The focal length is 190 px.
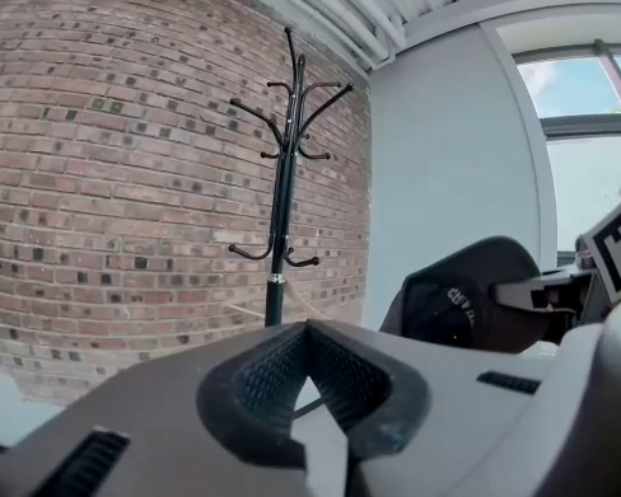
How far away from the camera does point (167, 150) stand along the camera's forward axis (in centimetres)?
54.1

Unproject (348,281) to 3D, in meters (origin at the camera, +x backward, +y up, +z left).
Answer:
(-1.279, -0.224, -0.250)

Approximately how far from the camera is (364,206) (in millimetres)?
1350

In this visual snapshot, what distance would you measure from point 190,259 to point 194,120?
54.6 centimetres

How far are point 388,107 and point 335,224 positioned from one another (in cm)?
111.6

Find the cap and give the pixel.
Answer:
(461, 309)

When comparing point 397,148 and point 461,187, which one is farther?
point 397,148

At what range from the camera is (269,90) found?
764mm

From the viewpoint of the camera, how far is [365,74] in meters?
1.316

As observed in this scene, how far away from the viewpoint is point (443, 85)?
91.9 centimetres

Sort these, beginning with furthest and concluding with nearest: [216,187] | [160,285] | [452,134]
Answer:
[452,134] → [216,187] → [160,285]

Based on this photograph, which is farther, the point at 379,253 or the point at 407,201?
the point at 379,253

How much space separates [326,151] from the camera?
3.472 feet

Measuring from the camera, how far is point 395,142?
4.094 ft

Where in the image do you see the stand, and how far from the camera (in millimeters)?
(278, 193), 533 millimeters

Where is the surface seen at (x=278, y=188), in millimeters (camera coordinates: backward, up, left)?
(-533, 173, 94)

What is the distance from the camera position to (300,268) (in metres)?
1.000

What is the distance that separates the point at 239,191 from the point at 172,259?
0.377 metres

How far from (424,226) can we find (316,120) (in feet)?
3.115
